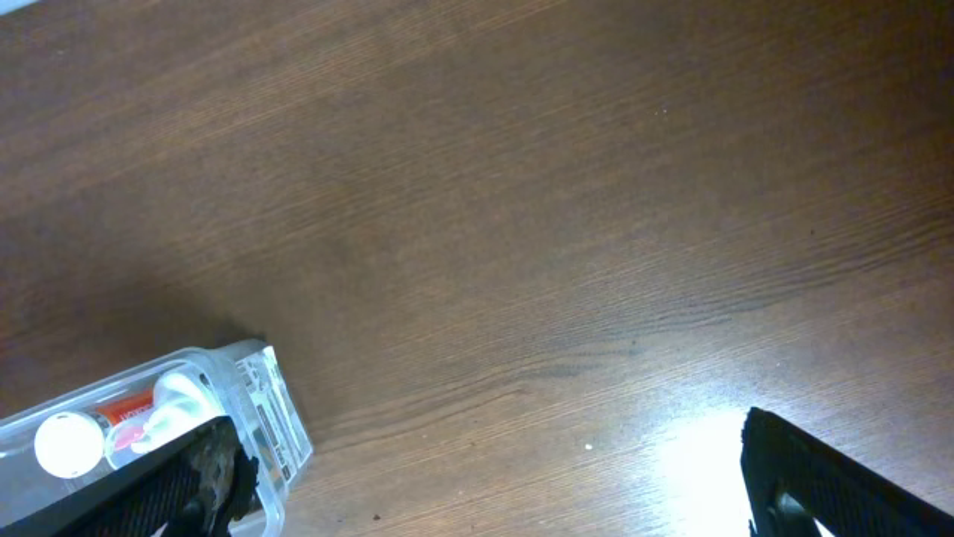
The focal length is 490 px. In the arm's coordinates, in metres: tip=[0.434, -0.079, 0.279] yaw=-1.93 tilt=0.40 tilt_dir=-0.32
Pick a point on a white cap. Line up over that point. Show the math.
White cap: at (67, 442)
Spot straight below the gripper: (479, 300)
Error right in the image ~ -0.213 m
Error up in the image ~ -0.063 m
Image right, in the arm's axes = (cos(yaw), sin(yaw)) = (cos(-1.93), sin(-1.93)) = (-0.352, -0.936)
Image up, in the arm's axes = (-sin(yaw), cos(yaw)) = (0.936, -0.352)
Move = error right * image right + error up * image up = -0.213 * (-0.352, -0.936) + (-0.063) * (0.936, -0.352) = (0.016, 0.222) m
Goal = tip + move = (0.434, -0.079) + (0.016, 0.222) = (0.450, 0.143) m
Distance to move = sqrt(0.016**2 + 0.222**2) = 0.223 m
Lined up before moving (within 0.02 m)? 0.223 >= 0.02, so no
